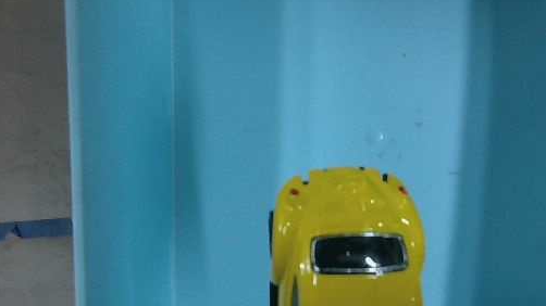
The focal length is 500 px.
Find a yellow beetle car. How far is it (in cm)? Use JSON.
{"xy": [347, 232], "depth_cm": 13.7}
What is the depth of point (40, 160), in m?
0.277
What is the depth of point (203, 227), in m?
0.280
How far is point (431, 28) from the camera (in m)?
0.267
